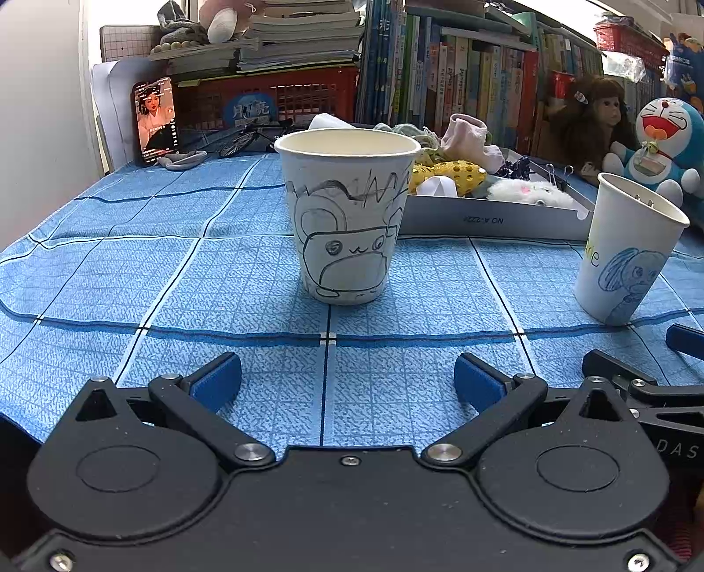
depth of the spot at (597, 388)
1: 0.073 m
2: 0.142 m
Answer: 1
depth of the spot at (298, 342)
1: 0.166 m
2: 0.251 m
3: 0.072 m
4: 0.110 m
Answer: 1
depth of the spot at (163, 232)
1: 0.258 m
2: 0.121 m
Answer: 1
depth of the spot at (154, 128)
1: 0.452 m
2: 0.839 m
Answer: 1
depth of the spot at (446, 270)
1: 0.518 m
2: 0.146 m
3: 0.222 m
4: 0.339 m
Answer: 3
